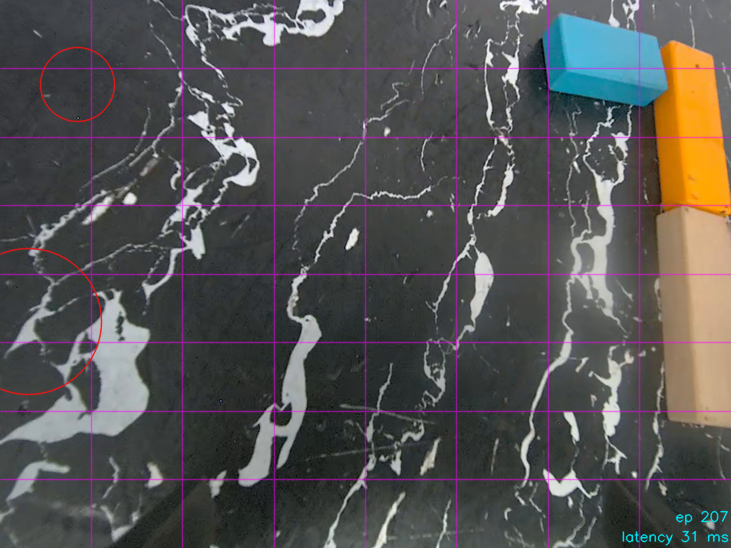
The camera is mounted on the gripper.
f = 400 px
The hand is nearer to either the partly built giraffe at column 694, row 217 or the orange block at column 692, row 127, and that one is the partly built giraffe.
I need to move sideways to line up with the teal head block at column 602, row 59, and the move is 0.092 metres to the right.
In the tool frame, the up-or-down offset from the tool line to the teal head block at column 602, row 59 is 0.084 metres up.
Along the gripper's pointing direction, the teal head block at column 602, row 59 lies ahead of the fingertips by 0.150 metres.
